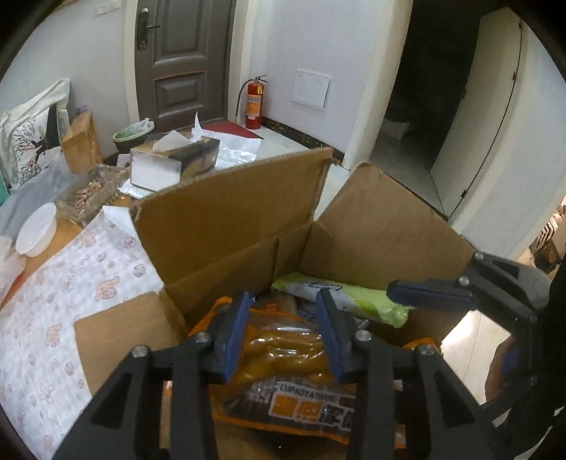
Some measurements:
the open cardboard box @ (226, 226) depth from viewpoint: 12 centimetres
